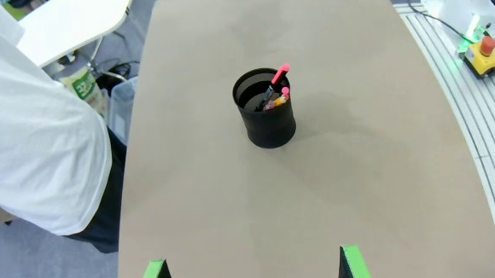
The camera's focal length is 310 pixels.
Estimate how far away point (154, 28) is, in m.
0.712
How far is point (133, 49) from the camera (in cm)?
224.3
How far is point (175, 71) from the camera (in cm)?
62.3
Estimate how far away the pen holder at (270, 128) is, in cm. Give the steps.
Real size ≈ 12.7 cm
Opposite edges: (250, 71), (280, 146)
Size in pixels = √((280 − 250)² + (146 − 71)²) = 81 px
Depth = focal length × real size / size in pixels = 310 × 12.7 / 81 = 48.6 cm
